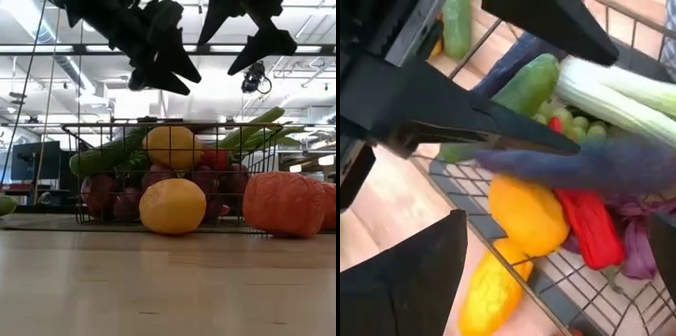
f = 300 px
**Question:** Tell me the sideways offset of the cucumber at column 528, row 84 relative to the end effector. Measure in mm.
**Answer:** It's 15 millimetres left.

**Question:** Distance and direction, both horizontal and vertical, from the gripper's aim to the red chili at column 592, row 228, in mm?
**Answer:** 35 millimetres right and 68 millimetres down.

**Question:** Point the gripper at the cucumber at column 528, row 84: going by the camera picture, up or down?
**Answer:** Up, in its own frame.

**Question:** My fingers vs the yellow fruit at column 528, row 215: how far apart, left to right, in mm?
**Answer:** 14 millimetres left, more or less.

